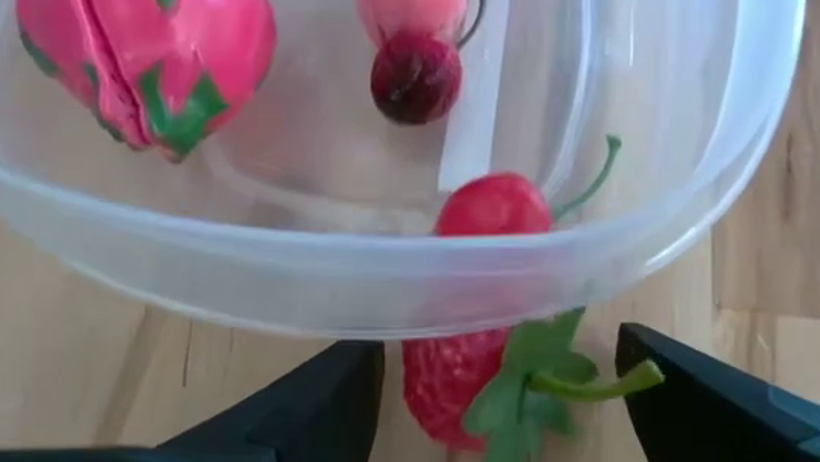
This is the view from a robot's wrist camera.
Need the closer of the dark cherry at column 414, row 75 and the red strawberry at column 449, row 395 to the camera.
red strawberry

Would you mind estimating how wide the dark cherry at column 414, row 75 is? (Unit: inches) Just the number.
0.9

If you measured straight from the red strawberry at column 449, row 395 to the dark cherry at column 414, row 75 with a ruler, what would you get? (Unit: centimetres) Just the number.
7.4

